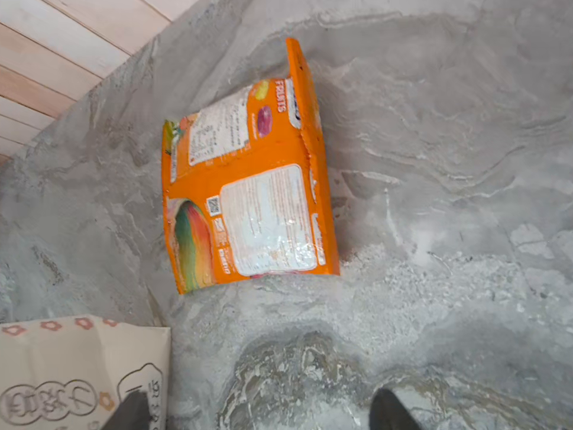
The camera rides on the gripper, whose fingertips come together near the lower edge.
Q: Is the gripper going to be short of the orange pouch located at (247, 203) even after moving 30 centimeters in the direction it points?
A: No
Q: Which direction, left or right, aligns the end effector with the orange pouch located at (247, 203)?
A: Left
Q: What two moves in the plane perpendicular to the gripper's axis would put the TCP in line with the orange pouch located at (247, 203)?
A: Left: 1.1 centimeters; down: 3.2 centimeters
